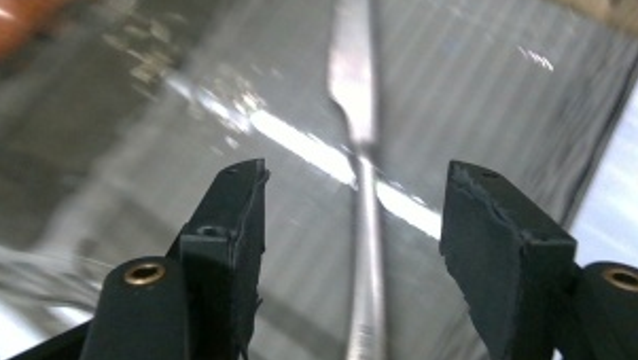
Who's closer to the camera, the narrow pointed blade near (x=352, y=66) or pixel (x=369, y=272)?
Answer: pixel (x=369, y=272)
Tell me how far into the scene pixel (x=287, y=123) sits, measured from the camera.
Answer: 21.6 cm
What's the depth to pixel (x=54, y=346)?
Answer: 6.5 cm
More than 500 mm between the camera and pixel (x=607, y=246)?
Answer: no
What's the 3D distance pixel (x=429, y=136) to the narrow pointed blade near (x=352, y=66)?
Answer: 5.0 cm
